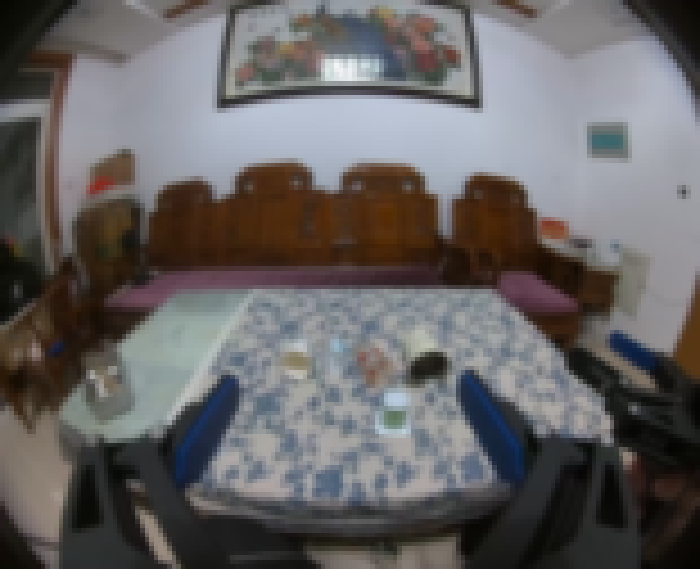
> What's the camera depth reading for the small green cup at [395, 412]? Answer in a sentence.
The distance from the camera to the small green cup at [395, 412] comes out to 0.411m.
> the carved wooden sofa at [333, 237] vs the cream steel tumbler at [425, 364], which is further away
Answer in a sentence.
From the camera's viewpoint, the farther of the carved wooden sofa at [333, 237] and the cream steel tumbler at [425, 364] is the carved wooden sofa.
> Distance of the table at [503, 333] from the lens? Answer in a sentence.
The table at [503, 333] has a depth from the camera of 0.720m.
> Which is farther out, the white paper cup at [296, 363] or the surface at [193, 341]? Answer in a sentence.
Given the white paper cup at [296, 363] and the surface at [193, 341], the farther one from the lens is the surface at [193, 341].
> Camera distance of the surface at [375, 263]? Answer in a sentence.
The range from the camera to the surface at [375, 263] is 1.660m.
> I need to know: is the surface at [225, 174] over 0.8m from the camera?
yes
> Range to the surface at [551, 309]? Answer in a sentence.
The estimated depth of the surface at [551, 309] from the camera is 1.124m.
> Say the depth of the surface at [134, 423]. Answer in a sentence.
The camera sees the surface at [134, 423] at a depth of 0.383m.
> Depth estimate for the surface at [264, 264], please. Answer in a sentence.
The surface at [264, 264] has a depth from the camera of 1.669m.
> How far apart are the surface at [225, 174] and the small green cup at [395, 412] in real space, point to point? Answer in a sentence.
Measured point to point, the surface at [225, 174] and the small green cup at [395, 412] are 1.806m apart.
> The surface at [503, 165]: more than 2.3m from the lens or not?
no
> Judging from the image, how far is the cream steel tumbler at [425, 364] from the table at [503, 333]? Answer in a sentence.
A straight line from the cream steel tumbler at [425, 364] to the table at [503, 333] would be 0.350m long.
